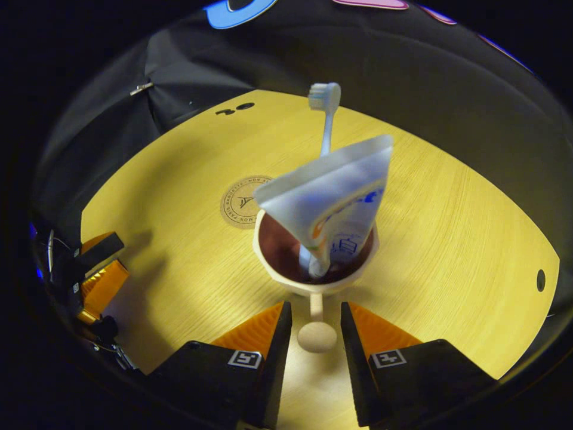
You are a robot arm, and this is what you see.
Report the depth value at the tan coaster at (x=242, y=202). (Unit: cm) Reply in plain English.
The distance from the camera to the tan coaster at (x=242, y=202) comes out to 26 centimeters.
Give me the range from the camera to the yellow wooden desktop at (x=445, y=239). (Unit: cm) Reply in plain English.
The camera depth at the yellow wooden desktop at (x=445, y=239) is 18 centimeters.
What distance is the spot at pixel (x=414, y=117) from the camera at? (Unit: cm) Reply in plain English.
The z-distance from the camera to the spot at pixel (x=414, y=117) is 25 centimeters.
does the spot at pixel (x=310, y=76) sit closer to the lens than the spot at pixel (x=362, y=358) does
no
